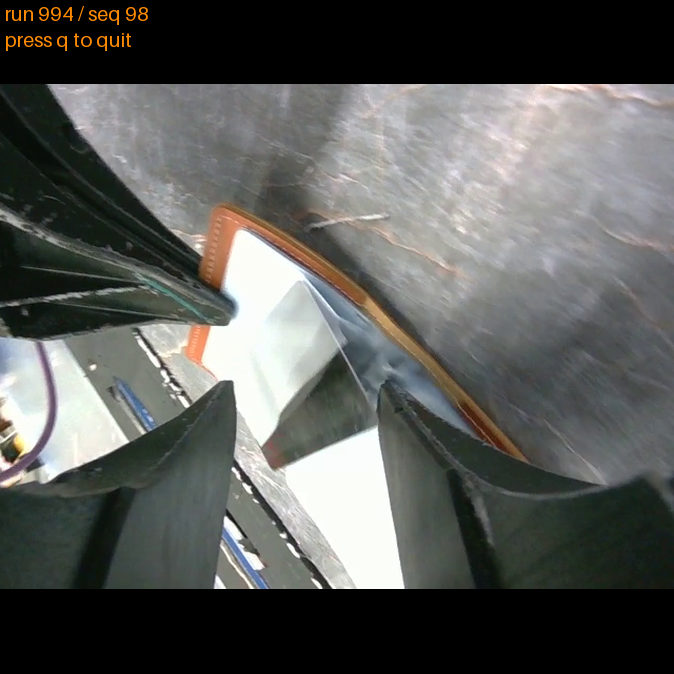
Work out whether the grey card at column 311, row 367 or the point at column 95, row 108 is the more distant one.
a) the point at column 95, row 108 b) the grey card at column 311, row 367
a

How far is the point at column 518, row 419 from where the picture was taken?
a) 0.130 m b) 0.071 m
a

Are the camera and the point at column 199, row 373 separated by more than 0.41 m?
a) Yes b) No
b

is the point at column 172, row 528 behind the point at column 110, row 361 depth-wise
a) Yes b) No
b

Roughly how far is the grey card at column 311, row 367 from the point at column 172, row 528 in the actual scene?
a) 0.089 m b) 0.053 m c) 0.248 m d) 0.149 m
a

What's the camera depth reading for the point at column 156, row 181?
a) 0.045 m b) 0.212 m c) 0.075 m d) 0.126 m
b

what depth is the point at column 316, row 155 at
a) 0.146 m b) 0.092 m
a

